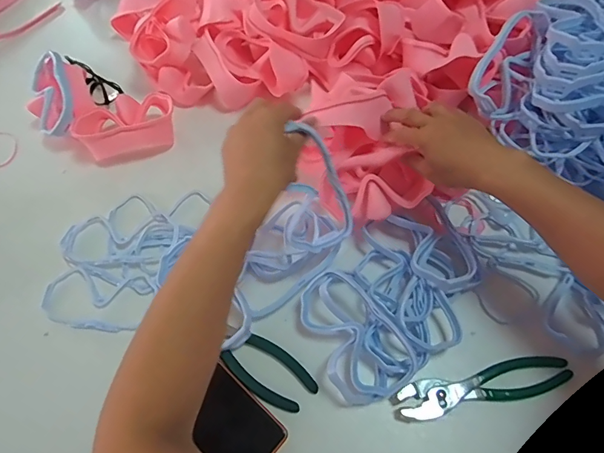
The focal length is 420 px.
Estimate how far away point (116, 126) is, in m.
0.596
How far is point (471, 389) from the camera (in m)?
0.458
